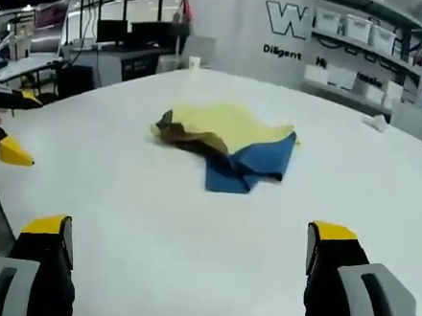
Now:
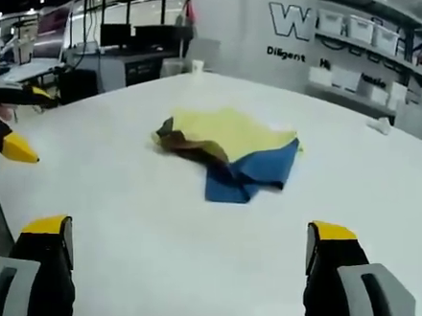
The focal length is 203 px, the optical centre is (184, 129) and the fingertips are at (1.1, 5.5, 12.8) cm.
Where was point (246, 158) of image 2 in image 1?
[245, 150]
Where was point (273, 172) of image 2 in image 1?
[272, 165]
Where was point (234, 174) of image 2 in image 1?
[233, 165]
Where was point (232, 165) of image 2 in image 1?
[232, 156]
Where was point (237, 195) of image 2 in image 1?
[237, 186]
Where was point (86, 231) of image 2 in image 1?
[86, 229]
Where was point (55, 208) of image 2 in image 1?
[53, 203]
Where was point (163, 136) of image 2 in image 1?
[163, 128]
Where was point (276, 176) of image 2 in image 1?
[275, 168]
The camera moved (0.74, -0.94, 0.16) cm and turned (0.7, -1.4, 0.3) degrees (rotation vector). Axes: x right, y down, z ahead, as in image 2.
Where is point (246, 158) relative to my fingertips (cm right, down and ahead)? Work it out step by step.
Same point in image 1: (245, 150)
Lens distortion: small
With the camera's turn undone = (245, 150) rotated by (-0.7, 1.4, -0.3) degrees = (251, 152)
Parallax in y = 152 - 158 = -6 px, too small to triangulate
Estimated depth ≈ 33.6 cm
Right of the camera ≈ 10.5 cm
Down from the camera ≈ 4.9 cm
Offset = (right, down, depth) - fingertips = (10.5, 4.9, 33.6) - (1.1, 5.5, 12.8) = (9.4, -0.6, 20.8) cm
Between the fingers? no
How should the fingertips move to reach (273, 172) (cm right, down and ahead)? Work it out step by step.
Same point in image 1: (272, 165)
Lens distortion: too large to triangulate
Estimated depth ≈ 31.2 cm
Right of the camera ≈ 14.9 cm
Down from the camera ≈ 7.2 cm
Offset = (right, down, depth) - fingertips = (14.9, 7.2, 31.2) - (1.1, 5.5, 12.8) = (13.8, 1.7, 18.4) cm
Between the fingers? no
